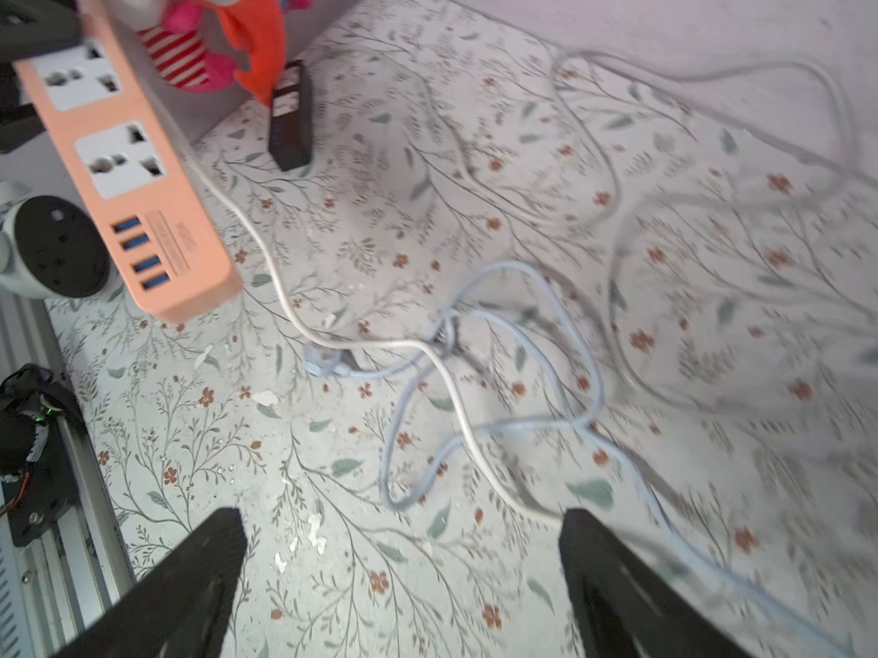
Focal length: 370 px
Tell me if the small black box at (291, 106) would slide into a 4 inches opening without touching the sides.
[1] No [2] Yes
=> 2
